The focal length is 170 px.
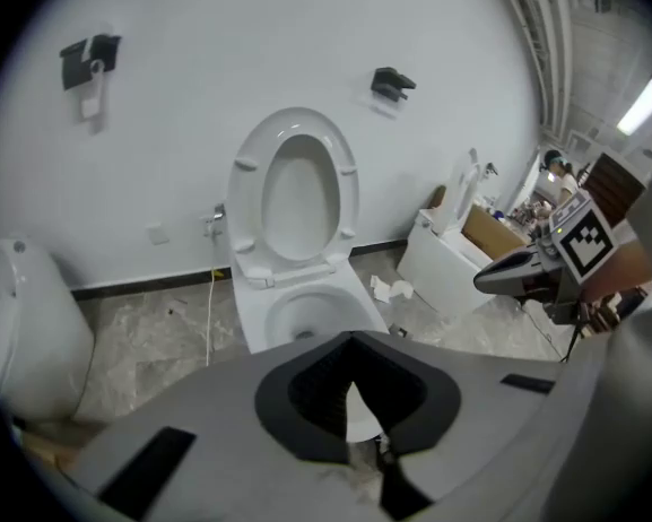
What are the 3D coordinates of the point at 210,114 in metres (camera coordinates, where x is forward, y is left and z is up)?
(0.395, 0.396, 0.469)

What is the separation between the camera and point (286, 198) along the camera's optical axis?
1.412 feet

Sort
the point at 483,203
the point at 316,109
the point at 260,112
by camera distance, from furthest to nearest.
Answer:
the point at 483,203 > the point at 316,109 > the point at 260,112

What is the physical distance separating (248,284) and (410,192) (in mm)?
1131

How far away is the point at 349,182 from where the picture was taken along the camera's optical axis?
0.438m

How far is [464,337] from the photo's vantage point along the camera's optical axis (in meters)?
0.844

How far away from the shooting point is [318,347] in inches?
3.54

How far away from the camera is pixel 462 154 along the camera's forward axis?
62.4 centimetres

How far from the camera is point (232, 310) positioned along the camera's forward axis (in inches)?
31.07

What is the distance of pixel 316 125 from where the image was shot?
0.328m

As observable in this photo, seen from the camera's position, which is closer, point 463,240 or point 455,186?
point 455,186

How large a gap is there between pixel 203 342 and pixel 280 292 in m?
0.523

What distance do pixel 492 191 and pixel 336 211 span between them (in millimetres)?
2486

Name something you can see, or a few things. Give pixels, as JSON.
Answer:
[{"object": "bowl", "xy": [277, 309]}]

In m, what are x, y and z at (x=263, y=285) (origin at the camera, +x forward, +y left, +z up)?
(0.463, 0.172, -0.068)

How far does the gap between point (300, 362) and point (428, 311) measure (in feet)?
3.836

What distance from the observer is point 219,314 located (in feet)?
2.490

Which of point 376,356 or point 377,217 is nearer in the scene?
point 376,356
